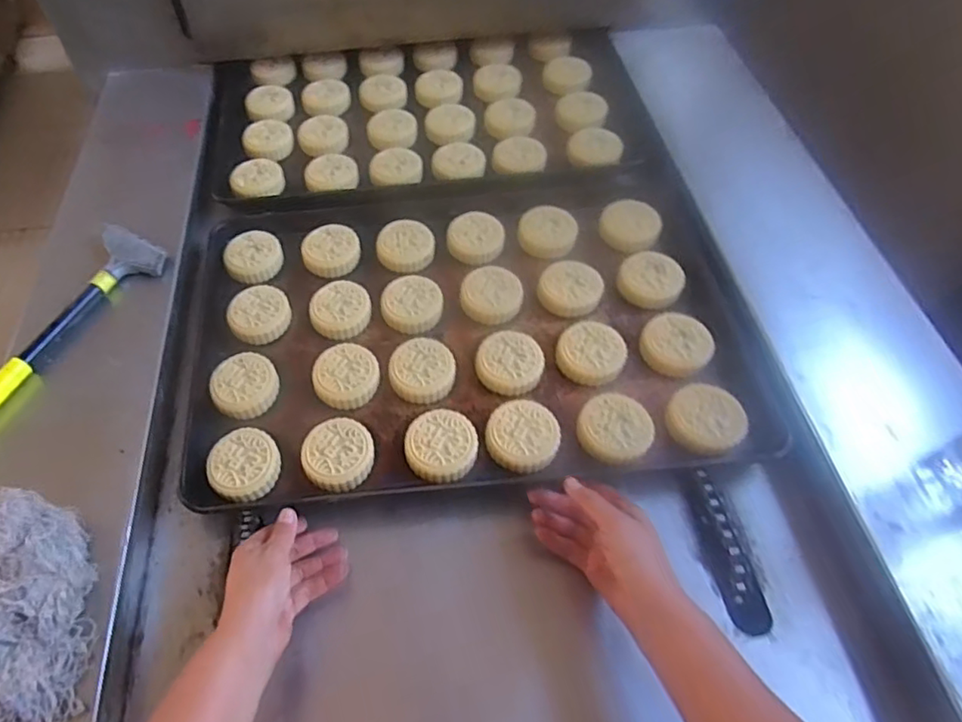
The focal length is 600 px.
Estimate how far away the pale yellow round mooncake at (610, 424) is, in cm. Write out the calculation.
Endpoints: (576, 428), (655, 428)
Real size ≈ 8.0 cm
Size in the image = 655 - 576 = 79 px
Distance = focal length · real size / size in the image = 600 · 8.0 / 79 = 60.8 cm
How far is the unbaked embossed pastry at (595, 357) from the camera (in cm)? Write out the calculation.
Endpoints: (554, 354), (628, 354)
Real size ≈ 8.1 cm
Size in the image = 628 - 554 = 74 px
Distance = focal length · real size / size in the image = 600 · 8.1 / 74 = 65.7 cm
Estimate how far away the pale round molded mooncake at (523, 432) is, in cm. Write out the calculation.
Endpoints: (484, 436), (561, 436)
Real size ≈ 7.8 cm
Size in the image = 561 - 484 = 77 px
Distance = focal length · real size / size in the image = 600 · 7.8 / 77 = 60.8 cm
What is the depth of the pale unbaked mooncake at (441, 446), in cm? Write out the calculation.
Endpoints: (441, 408), (441, 484)
Real size ≈ 7.7 cm
Size in the image = 484 - 408 = 76 px
Distance = focal length · real size / size in the image = 600 · 7.7 / 76 = 60.8 cm
